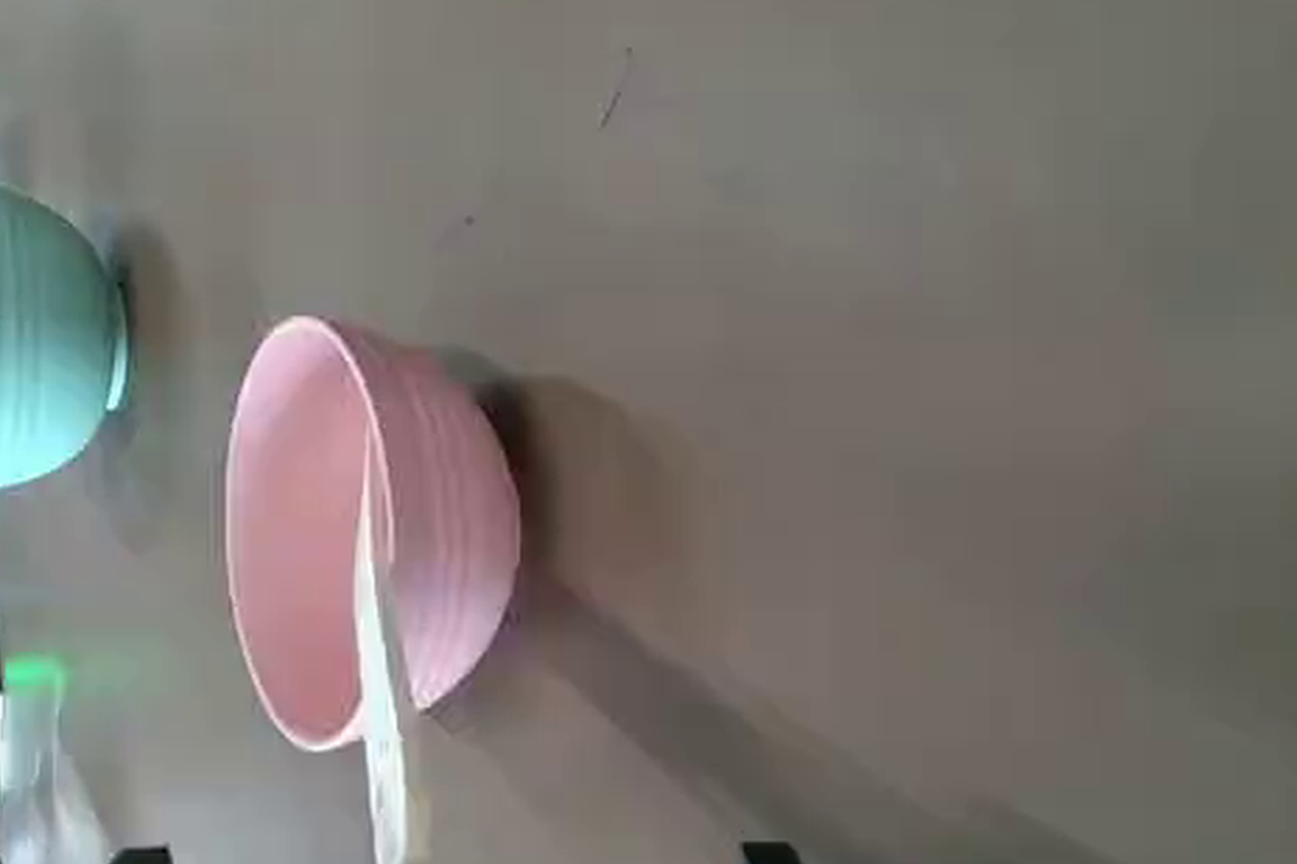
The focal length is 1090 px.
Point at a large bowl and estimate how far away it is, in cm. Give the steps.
Position in the image: (26, 306)
Opposite edges: (29, 199), (29, 479)
Apparent size = 479 - 199 = 280 px
Physical size: about 16.6 cm
Depth = focal length * physical size / apparent size = 1090 * 16.6 / 280 = 64.6 cm
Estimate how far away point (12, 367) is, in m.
0.601
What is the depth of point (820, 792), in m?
0.220
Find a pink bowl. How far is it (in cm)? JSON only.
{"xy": [331, 387], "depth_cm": 33.3}
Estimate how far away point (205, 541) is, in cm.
55.9
